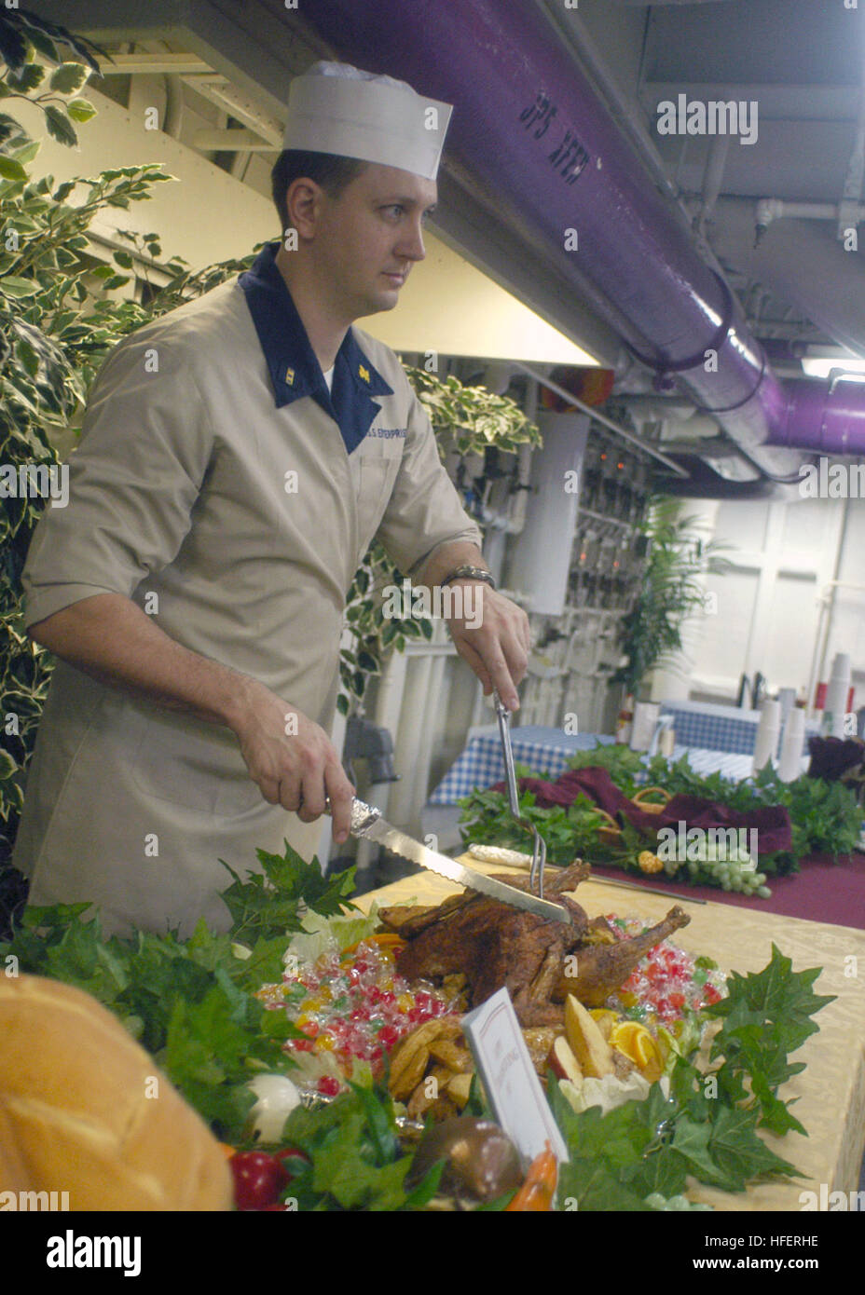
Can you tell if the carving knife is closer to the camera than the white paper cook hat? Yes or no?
Yes

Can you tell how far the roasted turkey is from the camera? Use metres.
2.00 m

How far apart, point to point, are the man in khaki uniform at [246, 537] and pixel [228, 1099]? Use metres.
0.84 m

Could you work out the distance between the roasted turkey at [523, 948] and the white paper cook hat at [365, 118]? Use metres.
1.09 m

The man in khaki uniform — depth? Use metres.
2.16 m

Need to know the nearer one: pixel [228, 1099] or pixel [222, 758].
Pixel [228, 1099]

